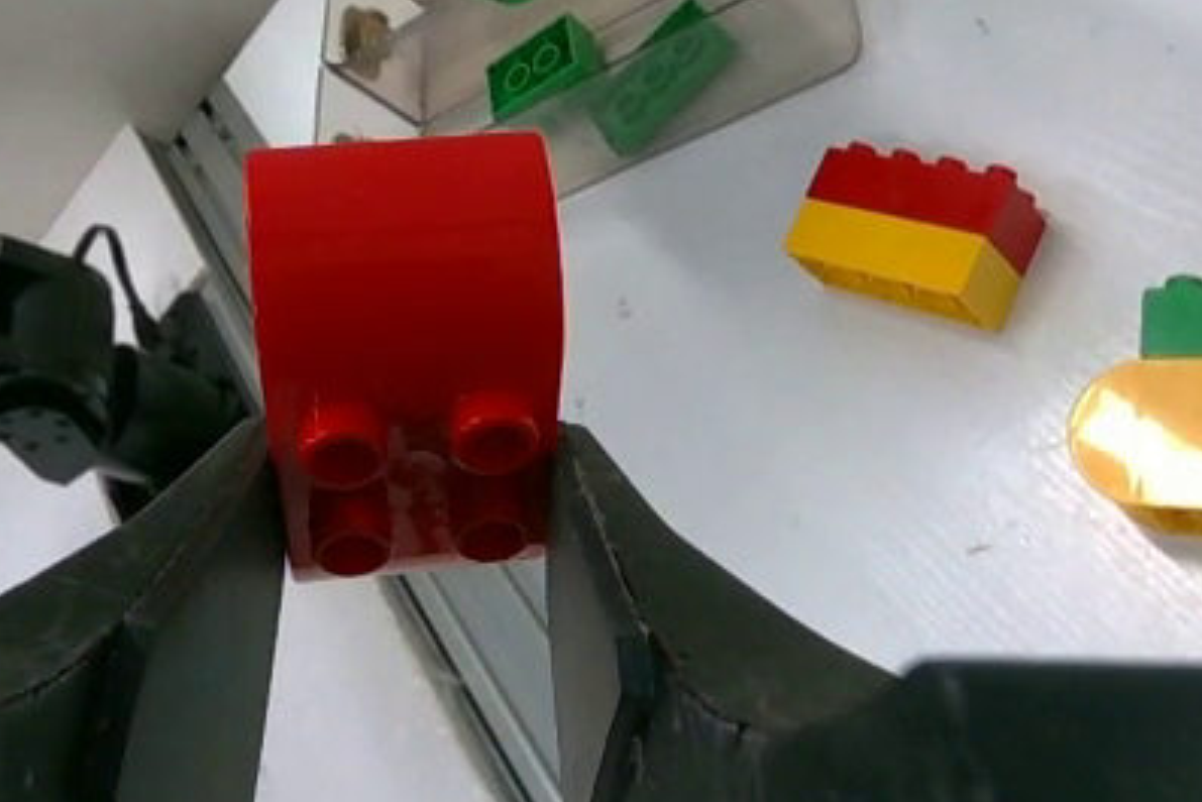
Operator: Which is horizontally closer to the image's left edge, the red lego at (x=407, y=261) or the yellow lego at (x=924, y=267)? Answer in JSON.
Robot: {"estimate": "the red lego"}
Operator: Starting at the camera, which would the arm touch after the shorter straight move, the red lego at (x=407, y=261) or the yellow lego at (x=924, y=267)? Answer in JSON.
Robot: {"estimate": "the red lego"}
Operator: Which way should the gripper drift, right or left, to steer clear of the red lego at (x=407, y=261)? Answer in JSON.
Robot: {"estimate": "right"}
